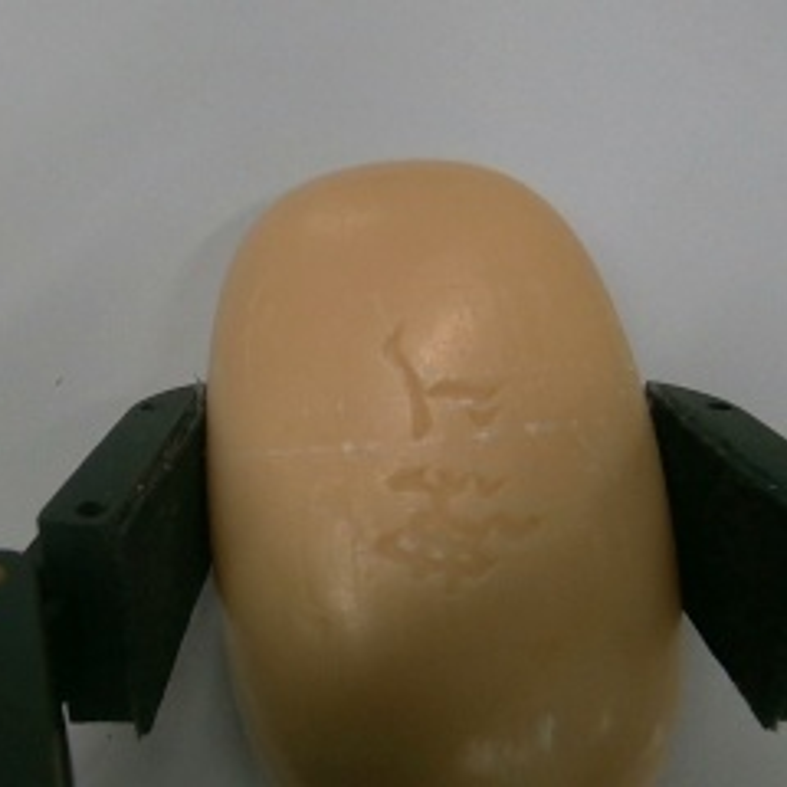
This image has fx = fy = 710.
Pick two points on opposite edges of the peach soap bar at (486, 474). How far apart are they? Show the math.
Physical size ≈ 5.0 cm
Edges: (213, 489), (658, 465)
Apparent size = sqrt((658 - 213)^2 + (489 - 465)^2) = 446 px
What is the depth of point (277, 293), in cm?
8.3
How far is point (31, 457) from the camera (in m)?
0.108
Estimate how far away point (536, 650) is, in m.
0.070
